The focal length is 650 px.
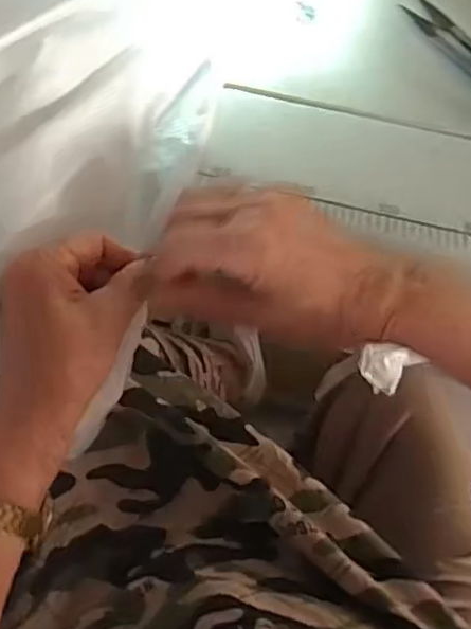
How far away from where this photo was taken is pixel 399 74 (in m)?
0.42

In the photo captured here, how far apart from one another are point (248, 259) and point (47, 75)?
152 millimetres

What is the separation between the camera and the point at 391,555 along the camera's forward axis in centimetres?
48.9

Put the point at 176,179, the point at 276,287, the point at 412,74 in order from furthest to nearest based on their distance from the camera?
the point at 412,74, the point at 176,179, the point at 276,287

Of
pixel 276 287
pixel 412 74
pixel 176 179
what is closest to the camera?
pixel 276 287

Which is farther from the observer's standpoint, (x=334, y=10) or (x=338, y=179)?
(x=334, y=10)

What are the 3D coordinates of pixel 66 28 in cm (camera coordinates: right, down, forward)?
(-9.2, -15.6, 33.7)

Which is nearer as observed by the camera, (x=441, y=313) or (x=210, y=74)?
(x=441, y=313)

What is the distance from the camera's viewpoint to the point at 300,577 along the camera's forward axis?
460 millimetres

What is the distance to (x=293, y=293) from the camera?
31.4 cm

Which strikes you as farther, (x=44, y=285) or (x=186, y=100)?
(x=186, y=100)

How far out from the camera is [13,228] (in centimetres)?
33.3

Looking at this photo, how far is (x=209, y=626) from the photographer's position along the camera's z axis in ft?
1.30

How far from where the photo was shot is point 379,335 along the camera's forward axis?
33.0cm

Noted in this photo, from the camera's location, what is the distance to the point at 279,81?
16.20 inches

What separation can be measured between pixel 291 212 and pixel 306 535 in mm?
239

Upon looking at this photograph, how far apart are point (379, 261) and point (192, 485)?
0.864ft

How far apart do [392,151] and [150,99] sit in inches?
5.83

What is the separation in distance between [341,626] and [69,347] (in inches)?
9.48

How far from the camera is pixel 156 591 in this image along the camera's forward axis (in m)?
0.43

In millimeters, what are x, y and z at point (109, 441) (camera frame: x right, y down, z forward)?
(-101, 100, 526)

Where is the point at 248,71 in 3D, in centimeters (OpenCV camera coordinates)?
(0.8, -15.5, 40.6)

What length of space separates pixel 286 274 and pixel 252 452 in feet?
0.85
